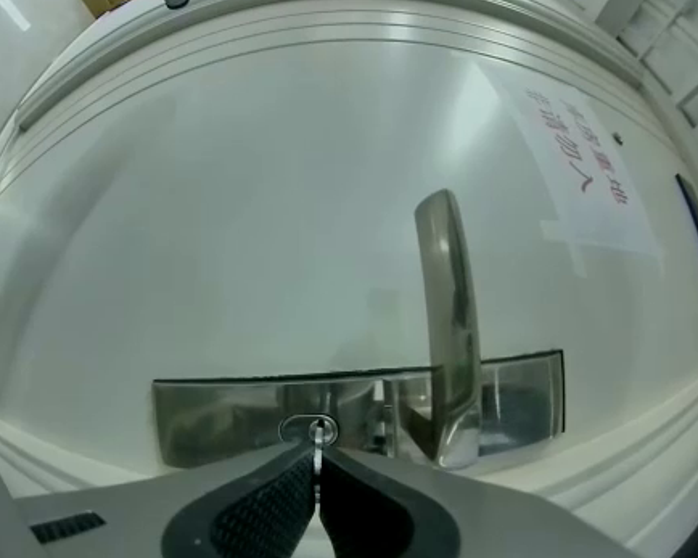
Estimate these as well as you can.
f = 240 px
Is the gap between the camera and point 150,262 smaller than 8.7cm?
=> no
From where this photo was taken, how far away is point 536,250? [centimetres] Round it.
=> approx. 19cm
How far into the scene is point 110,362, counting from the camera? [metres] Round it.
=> approx. 0.15m
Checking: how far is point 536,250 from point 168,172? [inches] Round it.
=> approx. 14in
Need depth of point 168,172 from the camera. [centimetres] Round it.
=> approx. 21cm
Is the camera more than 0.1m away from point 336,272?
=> yes
